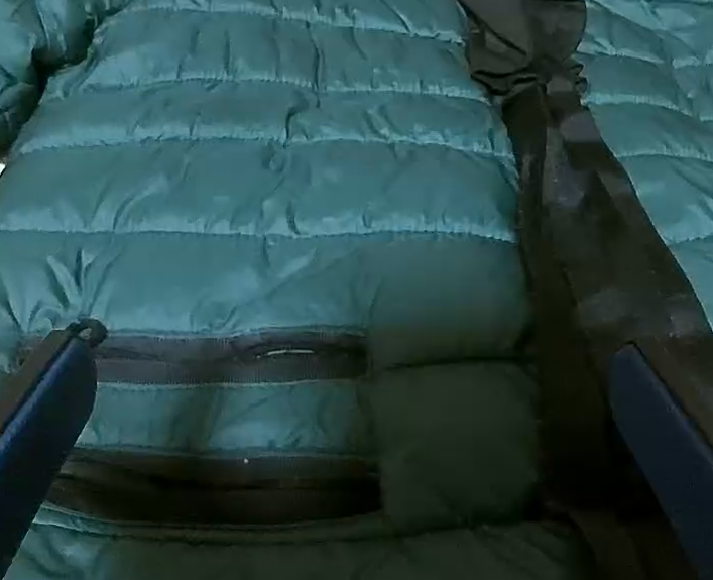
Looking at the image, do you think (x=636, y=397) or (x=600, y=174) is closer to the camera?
(x=636, y=397)

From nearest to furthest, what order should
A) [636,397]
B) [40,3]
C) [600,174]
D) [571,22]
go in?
[636,397]
[600,174]
[40,3]
[571,22]

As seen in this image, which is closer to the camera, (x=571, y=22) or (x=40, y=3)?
(x=40, y=3)

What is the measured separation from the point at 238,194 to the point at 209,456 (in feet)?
0.310

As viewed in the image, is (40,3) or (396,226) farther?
(40,3)

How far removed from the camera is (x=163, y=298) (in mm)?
190

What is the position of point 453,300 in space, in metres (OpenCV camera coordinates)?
(0.029, 0.003, 0.186)

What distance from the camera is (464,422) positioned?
159mm

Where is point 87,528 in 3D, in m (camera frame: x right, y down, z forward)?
(-0.069, 0.066, 0.146)

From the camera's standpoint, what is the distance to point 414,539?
0.141m

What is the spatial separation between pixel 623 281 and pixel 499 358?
0.053 metres

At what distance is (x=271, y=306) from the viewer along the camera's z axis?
18.8 centimetres

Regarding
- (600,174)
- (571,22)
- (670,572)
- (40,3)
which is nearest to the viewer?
(670,572)

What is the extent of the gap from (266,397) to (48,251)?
0.311 feet

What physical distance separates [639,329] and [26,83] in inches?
10.61

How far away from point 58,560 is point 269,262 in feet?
0.367

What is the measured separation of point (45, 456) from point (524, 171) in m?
0.189

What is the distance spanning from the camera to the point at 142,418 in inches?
6.61

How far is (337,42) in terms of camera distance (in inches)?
11.07

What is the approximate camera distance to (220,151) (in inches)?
8.90

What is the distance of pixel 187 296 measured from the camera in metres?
0.190

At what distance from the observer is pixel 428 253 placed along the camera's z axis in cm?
19.8

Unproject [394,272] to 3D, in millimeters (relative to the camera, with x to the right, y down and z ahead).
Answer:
(12, -5, 194)
